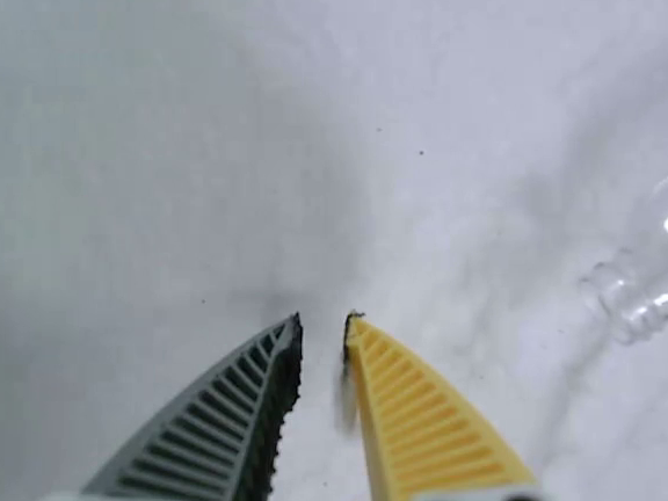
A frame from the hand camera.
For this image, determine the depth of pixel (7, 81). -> 13.3 centimetres
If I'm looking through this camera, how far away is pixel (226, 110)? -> 13.5 centimetres
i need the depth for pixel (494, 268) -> 13.9 centimetres
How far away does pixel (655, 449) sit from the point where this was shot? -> 14.2 centimetres
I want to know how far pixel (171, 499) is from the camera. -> 7.6 centimetres
